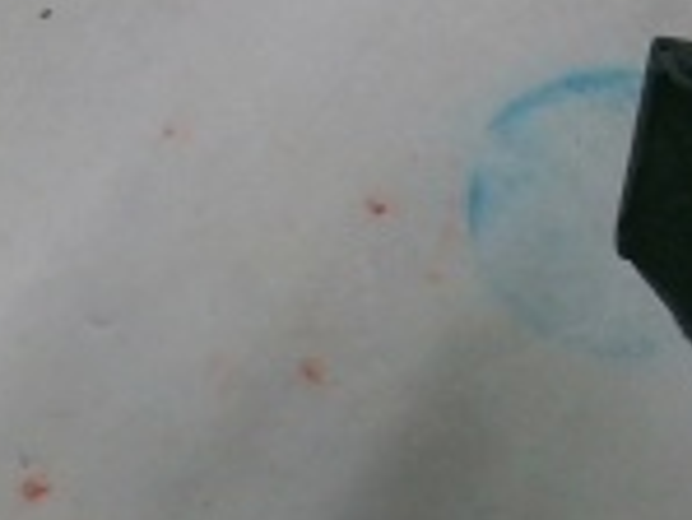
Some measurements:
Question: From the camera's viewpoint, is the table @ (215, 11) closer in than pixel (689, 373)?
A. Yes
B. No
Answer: B. No

